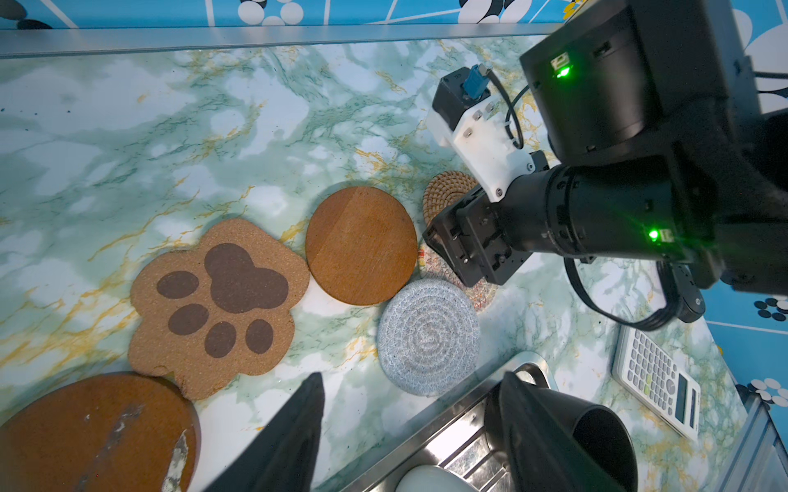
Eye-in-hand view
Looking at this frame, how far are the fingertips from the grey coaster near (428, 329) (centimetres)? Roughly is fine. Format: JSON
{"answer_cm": 20}
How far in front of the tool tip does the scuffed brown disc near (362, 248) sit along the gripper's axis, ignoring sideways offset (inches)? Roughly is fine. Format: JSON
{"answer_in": 7}
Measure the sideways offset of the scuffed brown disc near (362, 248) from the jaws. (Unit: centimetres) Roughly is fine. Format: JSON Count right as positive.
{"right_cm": -4}
